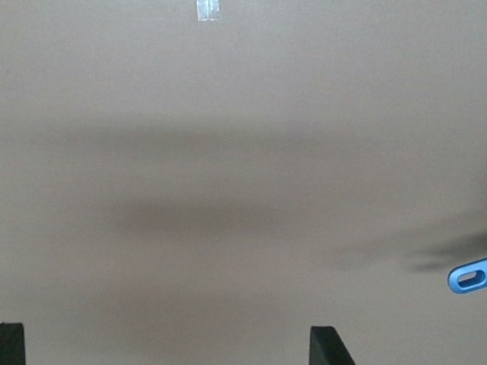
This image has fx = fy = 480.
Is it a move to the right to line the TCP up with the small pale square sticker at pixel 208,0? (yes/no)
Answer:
Yes
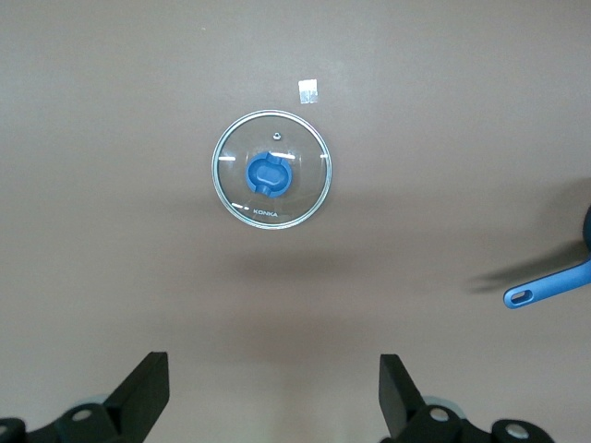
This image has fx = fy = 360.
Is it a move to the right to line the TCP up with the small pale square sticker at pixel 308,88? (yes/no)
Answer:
Yes
